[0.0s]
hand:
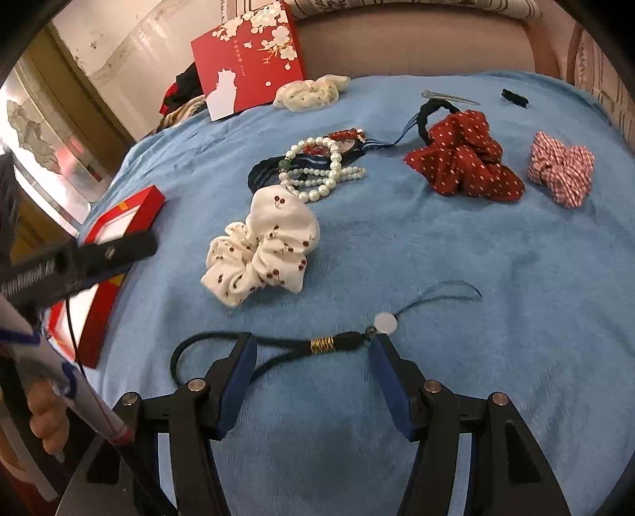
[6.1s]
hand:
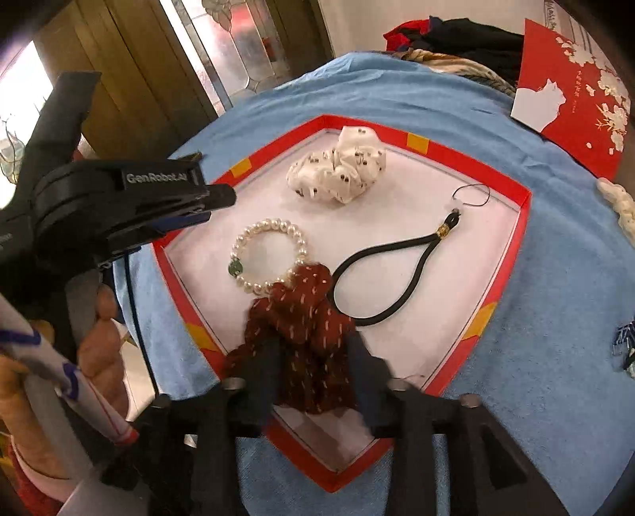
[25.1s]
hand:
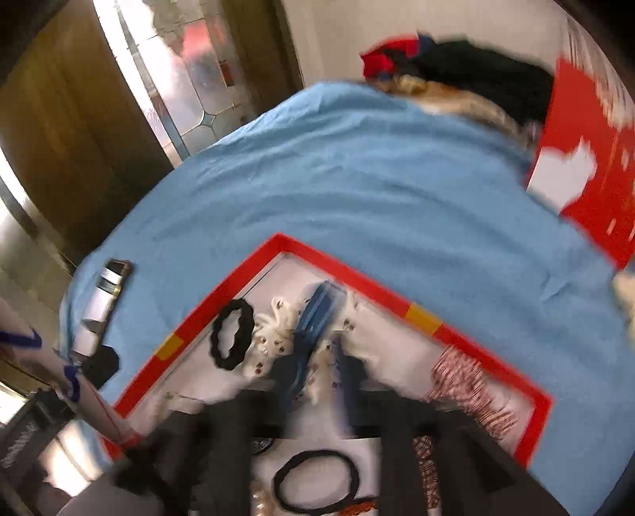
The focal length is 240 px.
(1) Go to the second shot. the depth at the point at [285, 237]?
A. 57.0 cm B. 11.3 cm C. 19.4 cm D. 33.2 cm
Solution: C.
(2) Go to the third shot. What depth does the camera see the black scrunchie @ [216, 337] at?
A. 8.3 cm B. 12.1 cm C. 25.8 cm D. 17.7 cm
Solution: D.
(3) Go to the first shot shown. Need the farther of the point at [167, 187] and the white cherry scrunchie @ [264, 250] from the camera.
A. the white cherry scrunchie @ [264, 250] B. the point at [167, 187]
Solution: B.
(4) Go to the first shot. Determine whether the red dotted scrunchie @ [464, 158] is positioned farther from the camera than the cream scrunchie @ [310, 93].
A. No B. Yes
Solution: A.
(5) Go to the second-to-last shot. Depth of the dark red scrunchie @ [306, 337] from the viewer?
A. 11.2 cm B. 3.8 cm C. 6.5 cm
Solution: A.
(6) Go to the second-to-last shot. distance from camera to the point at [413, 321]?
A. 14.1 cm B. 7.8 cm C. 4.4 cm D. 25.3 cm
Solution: A.
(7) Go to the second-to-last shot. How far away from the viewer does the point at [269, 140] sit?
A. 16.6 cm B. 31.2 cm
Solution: B.
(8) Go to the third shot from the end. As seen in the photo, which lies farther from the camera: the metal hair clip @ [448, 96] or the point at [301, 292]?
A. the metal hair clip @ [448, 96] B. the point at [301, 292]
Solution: A.
